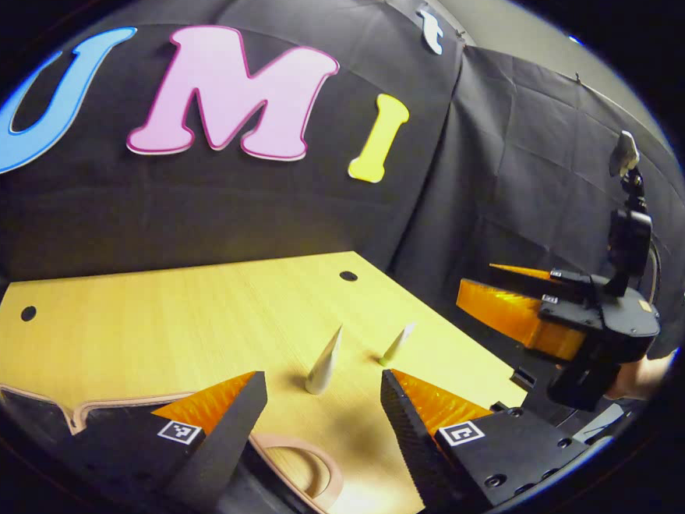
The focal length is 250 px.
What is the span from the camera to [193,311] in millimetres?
426

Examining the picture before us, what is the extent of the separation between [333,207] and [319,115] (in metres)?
0.28

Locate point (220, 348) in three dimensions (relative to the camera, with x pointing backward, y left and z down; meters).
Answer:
(-0.371, 0.210, 0.181)

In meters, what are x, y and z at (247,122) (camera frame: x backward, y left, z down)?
(-0.370, 0.168, -0.282)

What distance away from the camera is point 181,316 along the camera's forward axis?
40.4 centimetres

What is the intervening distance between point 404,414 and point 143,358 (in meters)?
0.43

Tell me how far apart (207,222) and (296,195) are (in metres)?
0.22

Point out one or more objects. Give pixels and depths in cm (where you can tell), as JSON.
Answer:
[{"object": "looped handle", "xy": [314, 463]}, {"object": "shorter tube", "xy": [397, 344]}, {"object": "taller white tube", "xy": [323, 362], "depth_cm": 31.3}, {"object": "wooden table", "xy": [154, 319], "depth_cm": 36.9}]

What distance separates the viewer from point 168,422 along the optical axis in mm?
58

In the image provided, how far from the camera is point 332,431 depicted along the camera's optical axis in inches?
11.11

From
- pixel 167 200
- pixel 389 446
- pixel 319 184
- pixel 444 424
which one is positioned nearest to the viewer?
pixel 444 424

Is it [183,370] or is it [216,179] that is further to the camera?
[216,179]

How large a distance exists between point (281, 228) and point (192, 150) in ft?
1.02

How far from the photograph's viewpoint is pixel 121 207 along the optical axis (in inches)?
12.61

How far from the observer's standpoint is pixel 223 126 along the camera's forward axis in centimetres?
34.6

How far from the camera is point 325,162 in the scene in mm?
543

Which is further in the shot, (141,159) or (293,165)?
(293,165)

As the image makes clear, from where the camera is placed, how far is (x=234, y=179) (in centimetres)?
44.1
